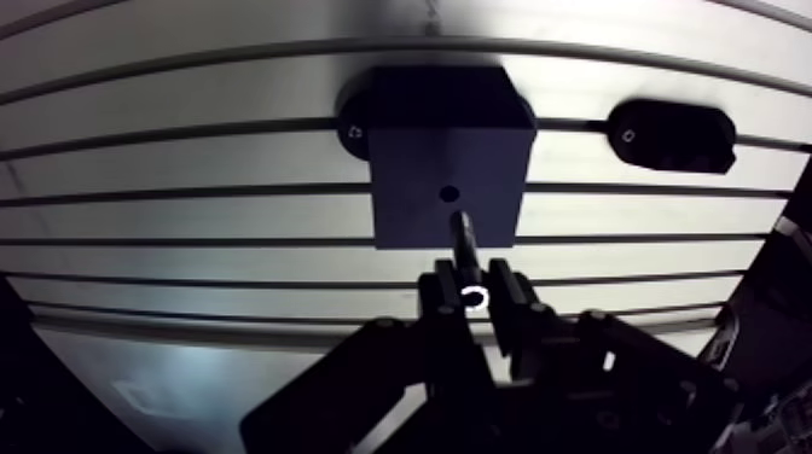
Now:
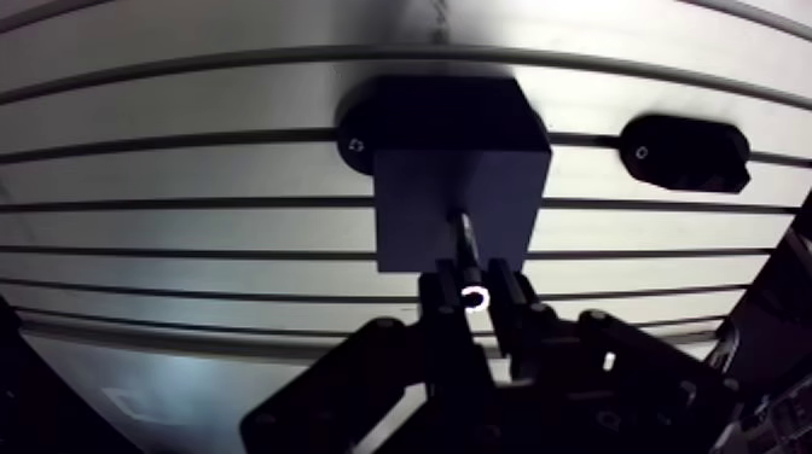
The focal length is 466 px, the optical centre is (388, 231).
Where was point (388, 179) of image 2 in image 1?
[383, 163]
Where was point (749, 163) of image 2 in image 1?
[737, 146]
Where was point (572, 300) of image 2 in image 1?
[564, 285]
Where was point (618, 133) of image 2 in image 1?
[605, 118]
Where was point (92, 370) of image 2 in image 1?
[102, 363]
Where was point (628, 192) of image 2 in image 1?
[618, 176]
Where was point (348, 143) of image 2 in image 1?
[347, 130]
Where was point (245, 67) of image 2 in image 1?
[249, 61]
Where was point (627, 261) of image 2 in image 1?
[621, 245]
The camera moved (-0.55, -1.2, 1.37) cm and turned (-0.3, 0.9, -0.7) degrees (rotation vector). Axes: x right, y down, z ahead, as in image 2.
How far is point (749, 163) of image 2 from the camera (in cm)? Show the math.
Same point in image 1: (737, 146)
Lens distortion: too large to triangulate
Depth ≈ 26.0 cm
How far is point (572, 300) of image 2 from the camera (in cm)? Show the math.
Same point in image 1: (564, 285)
Lens distortion: too large to triangulate
Depth ≈ 36.3 cm
